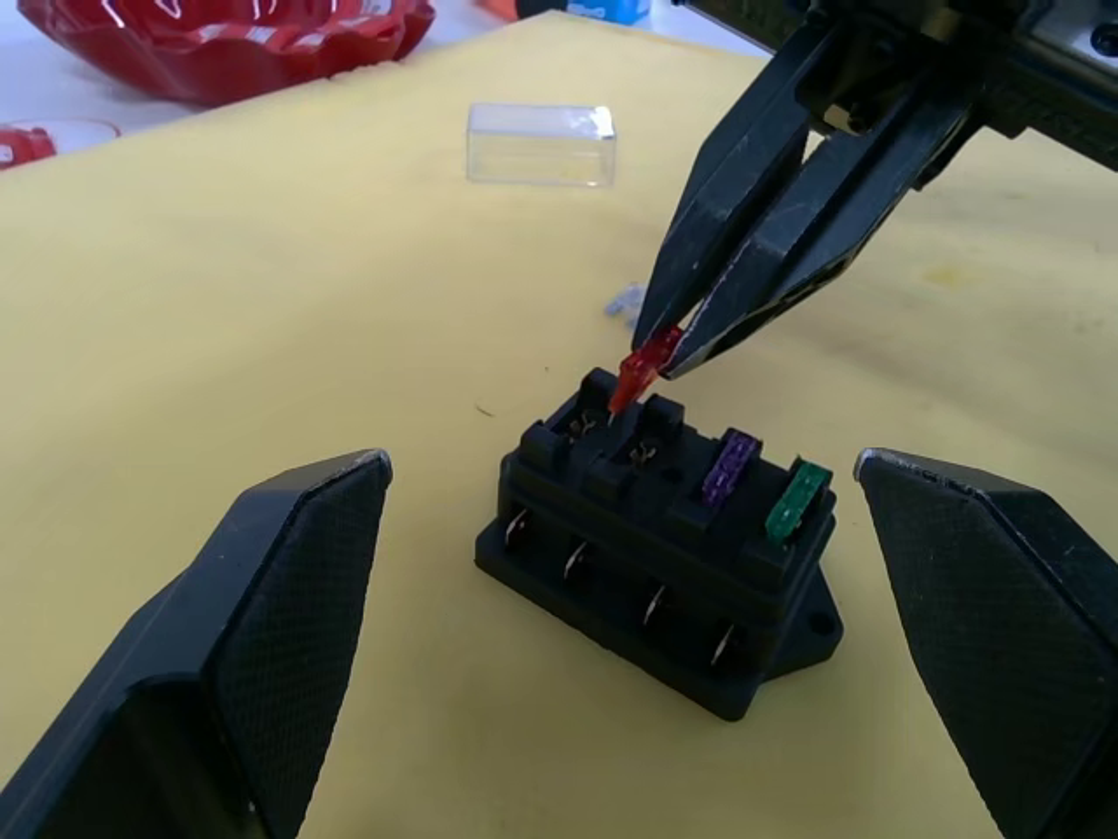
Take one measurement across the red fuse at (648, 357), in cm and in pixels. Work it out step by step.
Actual size: about 2.2 cm
Opposite edges: (607, 406), (676, 325)
Size in the image = sqrt((676 - 607)^2 + (406 - 325)^2) = 106 px
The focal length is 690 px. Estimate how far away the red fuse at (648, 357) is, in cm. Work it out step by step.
Distance from the camera = focal length * actual size / size in the image = 690 * 2.2 / 106 = 14.3 cm
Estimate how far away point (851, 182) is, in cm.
12.2
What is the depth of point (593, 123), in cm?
31.0
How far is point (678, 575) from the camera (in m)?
0.130
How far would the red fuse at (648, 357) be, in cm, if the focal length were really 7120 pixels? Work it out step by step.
Distance from the camera = focal length * actual size / size in the image = 7120 * 2.2 / 106 = 147.8 cm
